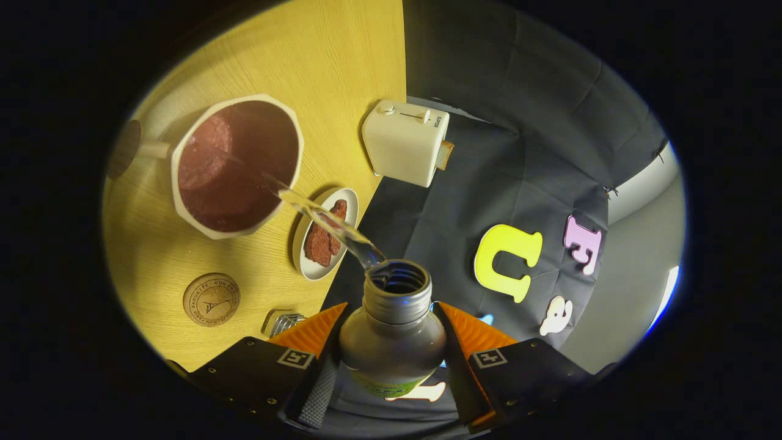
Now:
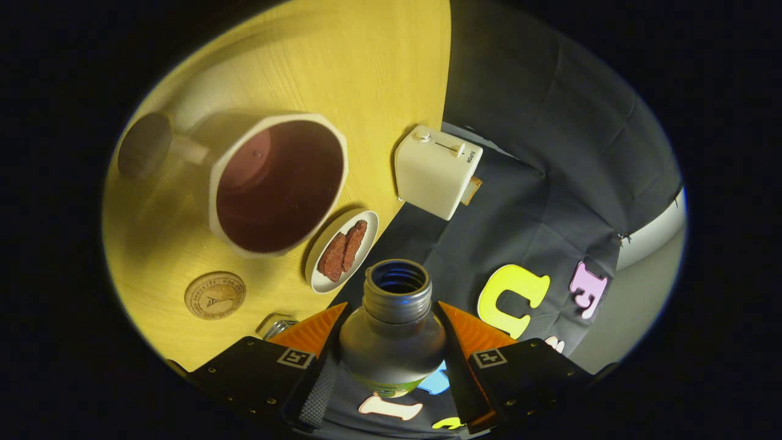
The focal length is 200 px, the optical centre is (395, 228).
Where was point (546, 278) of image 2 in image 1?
[538, 235]
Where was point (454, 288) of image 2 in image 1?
[448, 256]
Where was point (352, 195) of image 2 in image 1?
[325, 176]
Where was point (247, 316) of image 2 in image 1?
[248, 317]
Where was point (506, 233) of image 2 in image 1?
[489, 195]
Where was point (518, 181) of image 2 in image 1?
[493, 144]
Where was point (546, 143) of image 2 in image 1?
[515, 104]
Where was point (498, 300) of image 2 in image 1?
[493, 262]
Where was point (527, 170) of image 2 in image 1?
[500, 132]
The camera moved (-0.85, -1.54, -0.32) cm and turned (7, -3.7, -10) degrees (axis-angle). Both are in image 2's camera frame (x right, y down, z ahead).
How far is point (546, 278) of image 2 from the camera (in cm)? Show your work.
In image 1: (538, 235)
Lens distortion: too large to triangulate
Depth by eye ≈ 65.9 cm
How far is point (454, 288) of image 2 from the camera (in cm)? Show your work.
In image 1: (448, 256)
Lens distortion: too large to triangulate
Depth by eye ≈ 65.6 cm
